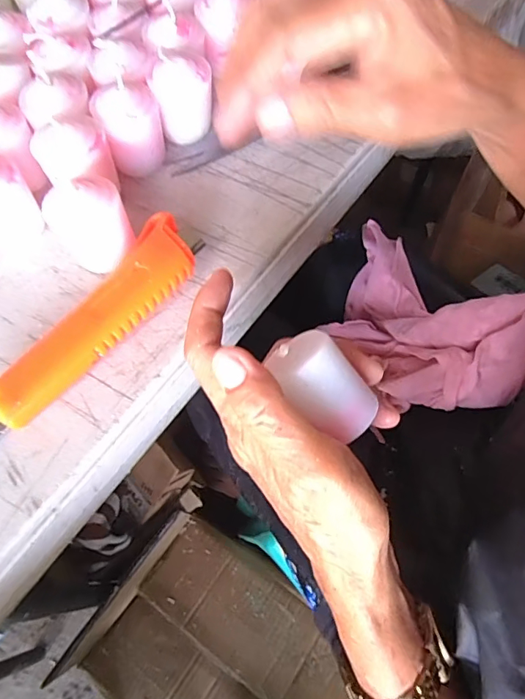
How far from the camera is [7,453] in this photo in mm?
226

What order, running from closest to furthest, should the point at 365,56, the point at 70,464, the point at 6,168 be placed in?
the point at 365,56, the point at 70,464, the point at 6,168

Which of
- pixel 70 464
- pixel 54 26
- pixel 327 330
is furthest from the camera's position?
pixel 327 330

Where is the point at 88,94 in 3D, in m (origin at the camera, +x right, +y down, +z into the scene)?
(-0.103, -0.151, 0.280)

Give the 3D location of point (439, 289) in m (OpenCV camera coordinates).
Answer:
(0.167, -0.056, 0.446)

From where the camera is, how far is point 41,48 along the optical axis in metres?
0.282

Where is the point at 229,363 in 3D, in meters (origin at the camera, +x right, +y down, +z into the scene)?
(-0.012, 0.005, 0.179)

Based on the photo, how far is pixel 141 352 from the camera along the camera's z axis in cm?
24.9

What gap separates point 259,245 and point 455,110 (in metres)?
0.122

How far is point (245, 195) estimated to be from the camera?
11.57 inches

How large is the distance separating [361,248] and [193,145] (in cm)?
22.6

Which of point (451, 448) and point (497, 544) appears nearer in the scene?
point (497, 544)

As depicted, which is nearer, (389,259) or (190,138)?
(190,138)

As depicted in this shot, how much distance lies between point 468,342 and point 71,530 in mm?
296

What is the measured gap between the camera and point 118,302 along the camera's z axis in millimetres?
237

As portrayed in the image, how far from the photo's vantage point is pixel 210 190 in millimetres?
294

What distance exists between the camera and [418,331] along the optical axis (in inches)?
14.85

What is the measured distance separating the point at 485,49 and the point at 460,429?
9.60 inches

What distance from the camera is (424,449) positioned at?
36.3 cm

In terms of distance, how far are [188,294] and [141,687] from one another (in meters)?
0.603

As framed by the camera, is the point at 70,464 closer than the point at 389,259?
Yes

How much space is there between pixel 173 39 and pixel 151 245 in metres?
0.141

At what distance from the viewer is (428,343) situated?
0.377 m
